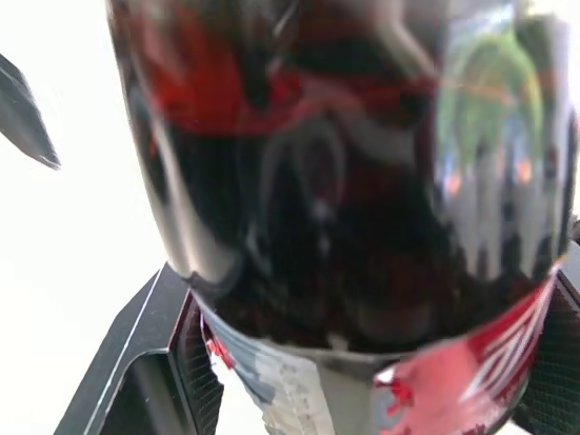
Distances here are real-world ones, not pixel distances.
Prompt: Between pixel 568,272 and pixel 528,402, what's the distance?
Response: 23 mm

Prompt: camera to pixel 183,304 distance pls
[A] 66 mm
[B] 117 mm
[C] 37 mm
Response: [A] 66 mm

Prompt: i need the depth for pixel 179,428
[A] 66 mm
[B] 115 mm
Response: [A] 66 mm

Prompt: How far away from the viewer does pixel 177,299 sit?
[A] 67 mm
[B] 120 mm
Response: [A] 67 mm

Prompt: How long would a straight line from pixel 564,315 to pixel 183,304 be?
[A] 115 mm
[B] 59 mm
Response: [B] 59 mm

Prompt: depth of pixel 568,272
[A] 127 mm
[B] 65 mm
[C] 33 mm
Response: [B] 65 mm

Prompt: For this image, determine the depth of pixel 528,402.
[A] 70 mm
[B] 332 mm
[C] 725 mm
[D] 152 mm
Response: [A] 70 mm

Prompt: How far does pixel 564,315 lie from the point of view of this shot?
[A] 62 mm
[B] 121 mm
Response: [A] 62 mm

